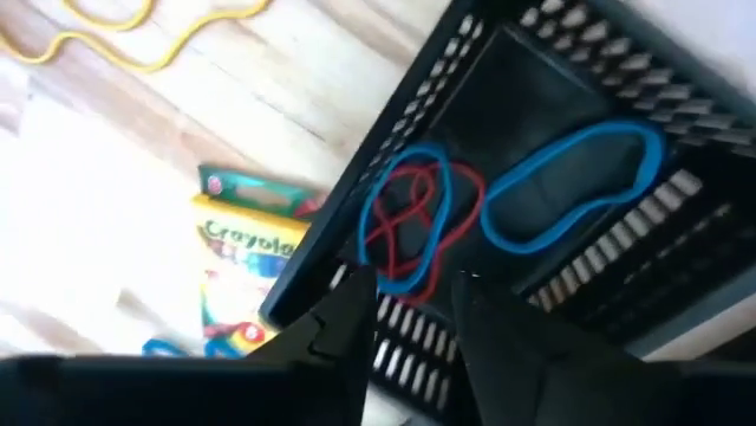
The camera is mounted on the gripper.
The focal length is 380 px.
Moving forward 0.042 m along where it's aimed, does the hand stay short of the black bin near column 662, row 256? no
How far apart sideways are the gripper tips and the black bin near column 662, row 256, and in what direction (meters)? Leave out the unit. Positive means left. -0.088
